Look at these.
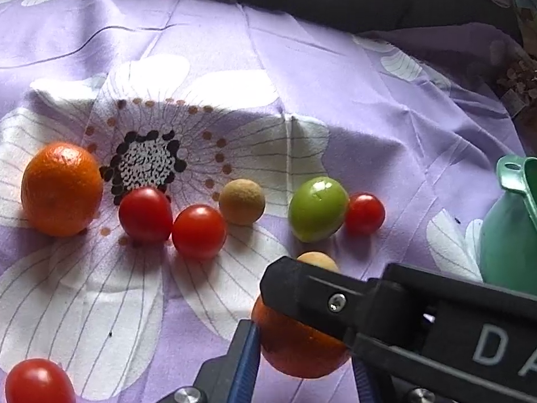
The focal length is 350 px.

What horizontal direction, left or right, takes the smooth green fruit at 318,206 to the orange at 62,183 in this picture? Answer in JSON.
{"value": "left"}
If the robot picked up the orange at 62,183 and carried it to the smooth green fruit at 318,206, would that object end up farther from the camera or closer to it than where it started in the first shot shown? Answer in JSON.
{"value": "farther"}
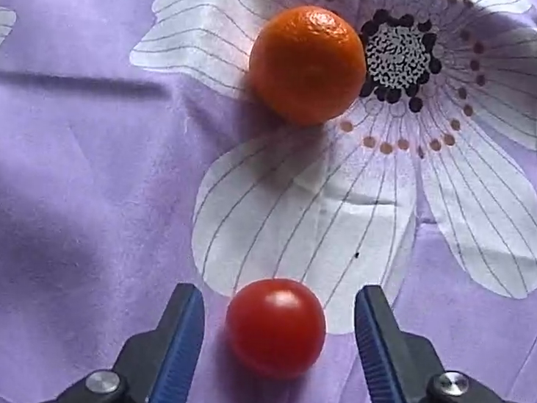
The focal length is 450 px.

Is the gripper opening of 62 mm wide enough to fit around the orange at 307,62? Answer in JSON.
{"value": true}
